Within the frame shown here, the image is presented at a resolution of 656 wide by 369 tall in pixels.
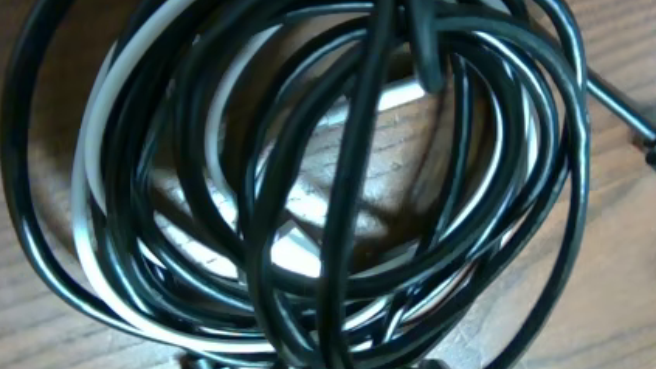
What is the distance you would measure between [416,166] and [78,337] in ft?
0.329

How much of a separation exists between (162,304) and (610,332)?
172 millimetres

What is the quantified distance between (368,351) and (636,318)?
132 mm

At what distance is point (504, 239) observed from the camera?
13.7 centimetres

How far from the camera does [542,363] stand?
0.187 meters

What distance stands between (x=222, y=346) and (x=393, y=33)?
0.081m

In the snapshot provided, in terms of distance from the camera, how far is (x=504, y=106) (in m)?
0.118

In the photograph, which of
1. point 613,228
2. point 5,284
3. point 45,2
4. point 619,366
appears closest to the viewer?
point 45,2

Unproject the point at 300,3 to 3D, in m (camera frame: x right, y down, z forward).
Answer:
(-0.005, -0.035, 0.099)

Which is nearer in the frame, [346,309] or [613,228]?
[346,309]

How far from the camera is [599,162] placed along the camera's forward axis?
0.517ft

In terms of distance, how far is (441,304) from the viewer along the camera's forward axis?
13.7cm

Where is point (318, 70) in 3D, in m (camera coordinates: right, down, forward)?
(-0.002, -0.026, 0.117)

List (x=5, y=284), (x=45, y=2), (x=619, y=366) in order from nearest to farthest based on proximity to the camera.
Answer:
(x=45, y=2), (x=5, y=284), (x=619, y=366)

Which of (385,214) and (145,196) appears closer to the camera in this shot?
(145,196)

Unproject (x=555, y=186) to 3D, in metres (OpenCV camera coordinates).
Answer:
(0.058, 0.001, 0.126)

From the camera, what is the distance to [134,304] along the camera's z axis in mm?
111

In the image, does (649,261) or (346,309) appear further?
(649,261)

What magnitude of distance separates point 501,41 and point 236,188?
0.224 feet

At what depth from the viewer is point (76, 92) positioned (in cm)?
11.1

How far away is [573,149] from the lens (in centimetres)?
12.1

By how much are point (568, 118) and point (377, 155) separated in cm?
4.8

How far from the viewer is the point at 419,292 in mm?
131
